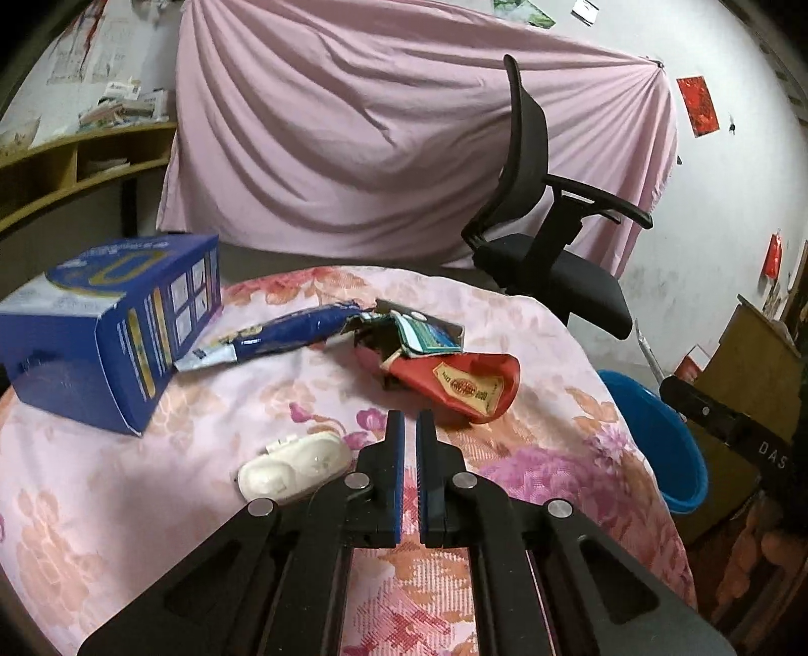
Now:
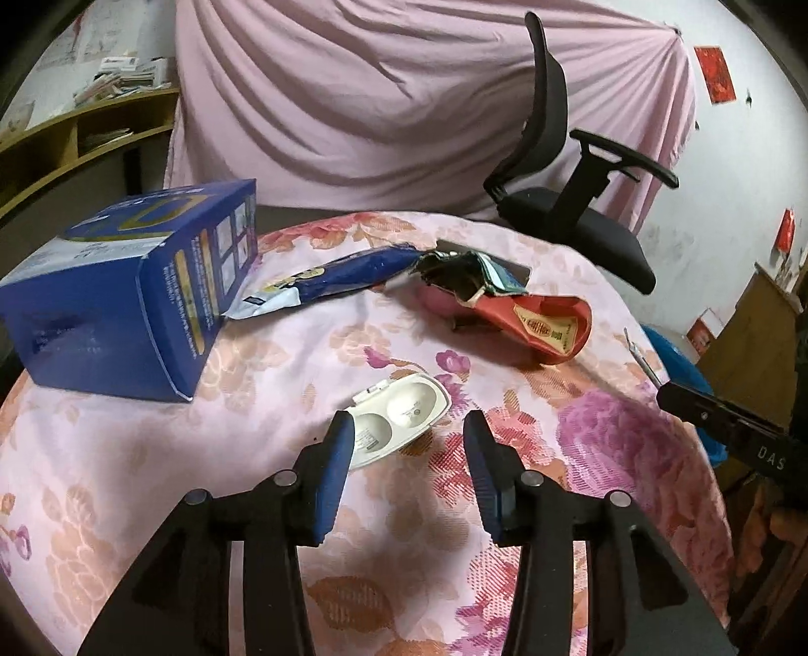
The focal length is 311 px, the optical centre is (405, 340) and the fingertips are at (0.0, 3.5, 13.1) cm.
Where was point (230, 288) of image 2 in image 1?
[186, 339]
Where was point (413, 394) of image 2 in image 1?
[322, 450]
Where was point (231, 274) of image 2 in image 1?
[187, 326]
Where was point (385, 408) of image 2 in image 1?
[294, 459]
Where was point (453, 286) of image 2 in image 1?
[378, 347]
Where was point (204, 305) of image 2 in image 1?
[156, 355]
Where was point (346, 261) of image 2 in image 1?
[285, 320]
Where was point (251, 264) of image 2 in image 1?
[212, 315]
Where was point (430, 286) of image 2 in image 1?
[357, 346]
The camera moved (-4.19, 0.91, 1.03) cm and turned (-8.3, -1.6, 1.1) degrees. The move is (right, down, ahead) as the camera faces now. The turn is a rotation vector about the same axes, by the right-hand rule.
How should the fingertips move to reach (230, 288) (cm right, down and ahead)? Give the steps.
Match in image 1: (186, 339)
Lens distortion: too large to triangulate
Estimated depth ≈ 18.3 cm
Right of the camera ≈ -11.7 cm
Down from the camera ≈ -3.5 cm
From the fingertips = (right, down, depth) - fingertips = (-11.7, -3.5, 18.3) - (0.0, 3.5, 13.1) = (-11.7, -7.0, 5.2) cm
Is that point where the fingertips would close? no
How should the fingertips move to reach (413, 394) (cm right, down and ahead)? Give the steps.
Match in image 1: (322, 450)
Lens distortion: too large to triangulate
Estimated depth ≈ 14.6 cm
Right of the camera = (x - centre x) × depth / focal length = (413 - 405) × 14.6 / 311 = 0.4 cm
Down from the camera = (y - centre y) × depth / focal length = (394 - 340) × 14.6 / 311 = 2.5 cm
From the fingertips = (right, down, depth) - fingertips = (0.4, 2.5, 14.6) - (0.0, 3.5, 13.1) = (0.4, -1.0, 1.5) cm
Is that point where the fingertips would close? no
